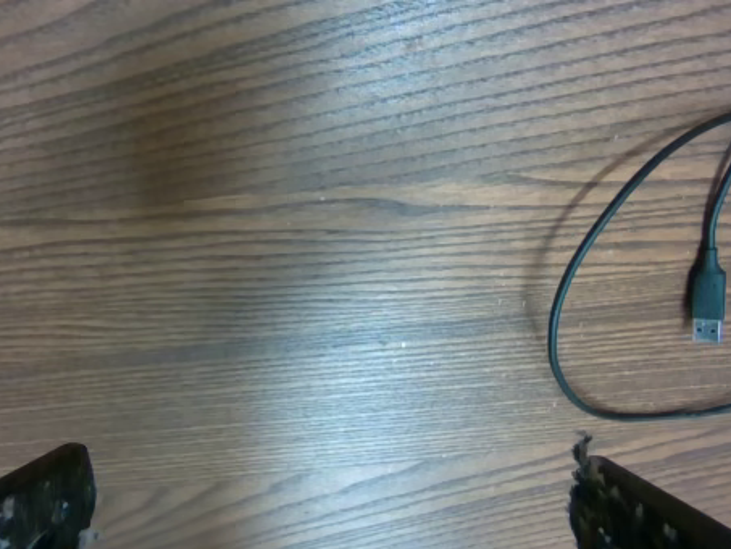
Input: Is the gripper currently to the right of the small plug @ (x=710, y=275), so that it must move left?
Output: no
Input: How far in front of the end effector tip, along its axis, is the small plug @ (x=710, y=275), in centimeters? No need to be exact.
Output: 17 centimeters
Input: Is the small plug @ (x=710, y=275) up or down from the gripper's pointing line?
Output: down
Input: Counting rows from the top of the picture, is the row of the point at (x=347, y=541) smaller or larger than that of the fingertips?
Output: larger
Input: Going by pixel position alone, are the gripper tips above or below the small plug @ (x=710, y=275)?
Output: below
